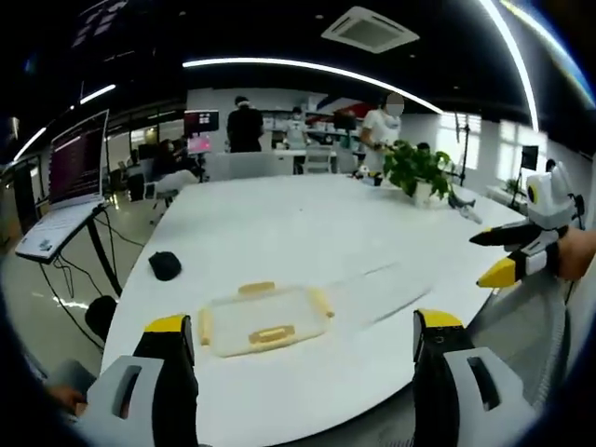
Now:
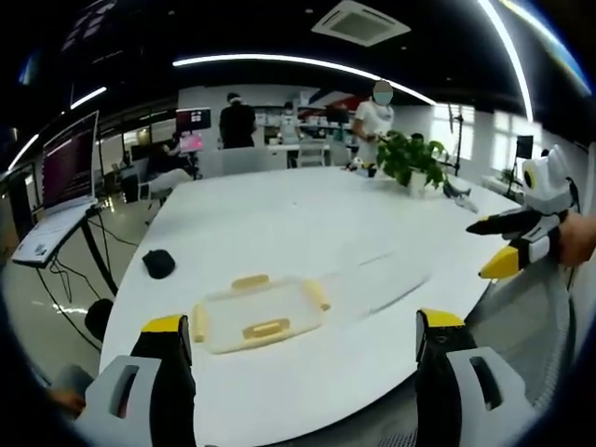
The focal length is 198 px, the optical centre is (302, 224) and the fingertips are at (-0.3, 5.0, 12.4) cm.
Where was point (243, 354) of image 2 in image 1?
[248, 358]
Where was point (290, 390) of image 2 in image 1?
[293, 394]
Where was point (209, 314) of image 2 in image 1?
[215, 318]
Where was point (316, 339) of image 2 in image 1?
[320, 346]
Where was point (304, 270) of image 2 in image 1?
[310, 278]
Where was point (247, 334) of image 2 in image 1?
[253, 339]
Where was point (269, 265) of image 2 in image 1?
[275, 272]
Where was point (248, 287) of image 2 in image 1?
[254, 292]
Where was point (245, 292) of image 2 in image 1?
[251, 298]
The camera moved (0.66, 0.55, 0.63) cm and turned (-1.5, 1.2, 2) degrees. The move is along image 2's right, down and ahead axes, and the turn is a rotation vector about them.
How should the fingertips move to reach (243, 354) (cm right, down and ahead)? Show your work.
Same point in image 1: (248, 358)
Lens distortion: too large to triangulate
Depth by eye ≈ 20.4 cm
Right of the camera ≈ -7.5 cm
Down from the camera ≈ 16.5 cm
Offset = (right, down, depth) - fingertips = (-7.5, 16.5, 20.4) - (-0.3, 5.0, 12.4) = (-7.2, 11.5, 8.0) cm
Between the fingers? no
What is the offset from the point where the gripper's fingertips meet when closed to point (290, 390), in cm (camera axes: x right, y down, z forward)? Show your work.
Same point in image 1: (293, 394)
Lens distortion: too large to triangulate
Depth by eye ≈ 16.3 cm
Right of the camera ≈ -1.4 cm
Down from the camera ≈ 18.6 cm
Offset = (right, down, depth) - fingertips = (-1.4, 18.6, 16.3) - (-0.3, 5.0, 12.4) = (-1.1, 13.6, 3.9) cm
Between the fingers? no
